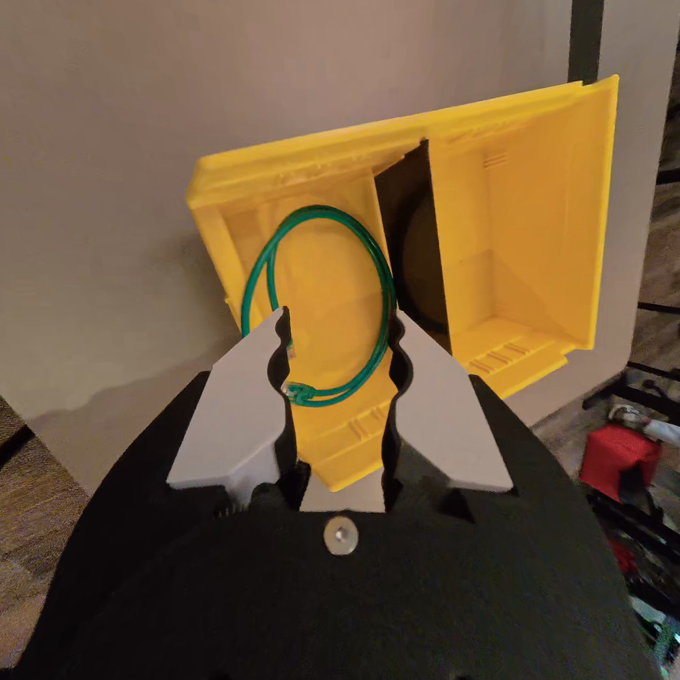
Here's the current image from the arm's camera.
<question>Tell me the distance from the viewpoint to the spot at pixel column 451, row 298.
A. 105 mm B. 323 mm C. 60 mm D. 184 mm</question>
<answer>B</answer>
<question>Tell me the distance from the viewpoint to the spot at pixel column 307, row 387.
A. 233 mm B. 120 mm C. 62 mm</question>
<answer>A</answer>
<question>Tell me the distance from the viewpoint to the spot at pixel column 23, row 157.
A. 262 mm B. 594 mm C. 174 mm D. 395 mm</question>
<answer>C</answer>
